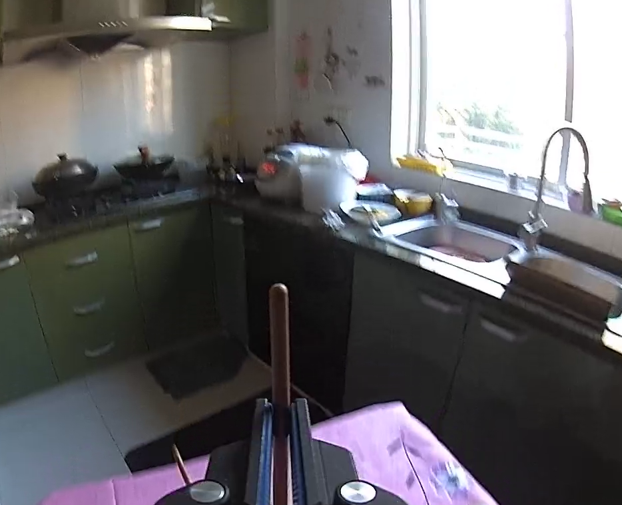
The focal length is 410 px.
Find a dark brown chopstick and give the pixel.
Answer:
[279, 355]

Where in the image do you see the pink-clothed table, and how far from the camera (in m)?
[415, 442], 0.562 m

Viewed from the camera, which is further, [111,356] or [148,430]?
[111,356]

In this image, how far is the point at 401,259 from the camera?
3.582 feet

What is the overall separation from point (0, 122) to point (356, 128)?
68.18 inches

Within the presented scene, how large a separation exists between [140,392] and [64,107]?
4.883 feet

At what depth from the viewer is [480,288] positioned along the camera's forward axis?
922 millimetres

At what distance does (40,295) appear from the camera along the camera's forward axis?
1.422m

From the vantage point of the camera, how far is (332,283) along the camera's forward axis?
4.380 ft

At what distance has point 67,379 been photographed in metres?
1.589

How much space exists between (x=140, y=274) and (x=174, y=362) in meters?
0.489

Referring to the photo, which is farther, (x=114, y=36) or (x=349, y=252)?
(x=114, y=36)

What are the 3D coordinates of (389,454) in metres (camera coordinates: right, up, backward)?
(0.120, -0.290, -0.539)

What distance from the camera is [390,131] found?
1.711m

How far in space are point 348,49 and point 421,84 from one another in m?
0.375

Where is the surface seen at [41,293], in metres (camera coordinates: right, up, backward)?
(-1.106, -0.136, -1.422)

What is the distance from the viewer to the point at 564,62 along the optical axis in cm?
117.1

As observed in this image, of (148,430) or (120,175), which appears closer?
(148,430)

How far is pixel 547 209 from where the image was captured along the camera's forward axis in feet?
4.081
